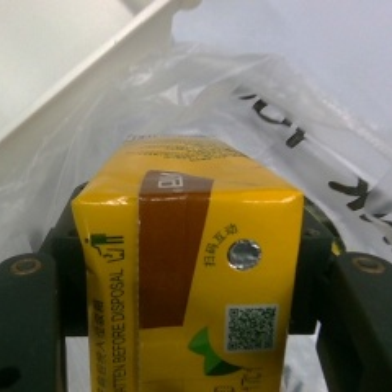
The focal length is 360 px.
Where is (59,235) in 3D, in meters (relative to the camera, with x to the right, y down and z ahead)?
(-0.030, 0.009, 0.075)

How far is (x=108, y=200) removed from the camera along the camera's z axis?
0.219 ft

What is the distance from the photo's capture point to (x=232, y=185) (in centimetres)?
7.4

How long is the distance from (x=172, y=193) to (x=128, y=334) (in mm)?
32

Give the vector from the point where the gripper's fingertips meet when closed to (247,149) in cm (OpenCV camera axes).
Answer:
(3.8, -3.8, 13.0)

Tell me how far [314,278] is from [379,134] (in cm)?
19.5

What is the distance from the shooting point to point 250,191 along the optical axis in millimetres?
70

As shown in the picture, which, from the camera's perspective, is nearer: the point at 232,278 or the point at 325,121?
the point at 232,278

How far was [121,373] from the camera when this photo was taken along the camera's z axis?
75 mm

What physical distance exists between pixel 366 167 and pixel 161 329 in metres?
0.205

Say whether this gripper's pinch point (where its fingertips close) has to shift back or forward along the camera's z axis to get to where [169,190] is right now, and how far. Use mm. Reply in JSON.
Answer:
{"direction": "back", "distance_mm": 43}

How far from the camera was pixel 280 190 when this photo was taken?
7.1 centimetres

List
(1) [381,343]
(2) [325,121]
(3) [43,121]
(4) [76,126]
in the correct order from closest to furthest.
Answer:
(1) [381,343]
(3) [43,121]
(4) [76,126]
(2) [325,121]

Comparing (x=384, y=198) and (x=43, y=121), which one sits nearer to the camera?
(x=43, y=121)

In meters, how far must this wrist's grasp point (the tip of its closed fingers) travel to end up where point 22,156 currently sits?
0.119

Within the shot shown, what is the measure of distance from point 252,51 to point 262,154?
7.3 cm

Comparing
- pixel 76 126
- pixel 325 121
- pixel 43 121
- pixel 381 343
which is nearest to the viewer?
pixel 381 343

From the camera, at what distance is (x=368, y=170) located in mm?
237

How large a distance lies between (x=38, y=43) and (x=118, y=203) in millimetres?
236

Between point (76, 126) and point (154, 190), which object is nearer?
point (154, 190)

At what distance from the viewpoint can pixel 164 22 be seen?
0.611 feet

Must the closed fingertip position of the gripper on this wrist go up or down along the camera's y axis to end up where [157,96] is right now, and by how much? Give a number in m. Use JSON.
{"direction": "up", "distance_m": 0.062}

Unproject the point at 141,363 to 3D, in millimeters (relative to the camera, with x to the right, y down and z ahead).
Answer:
(-12, 36, 75)

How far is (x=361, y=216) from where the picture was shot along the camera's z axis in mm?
235

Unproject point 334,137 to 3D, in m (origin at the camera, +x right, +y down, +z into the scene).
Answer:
(0.088, -0.037, 0.239)

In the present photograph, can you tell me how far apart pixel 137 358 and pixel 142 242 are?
0.026 meters

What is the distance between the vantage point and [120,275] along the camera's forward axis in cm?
7.0
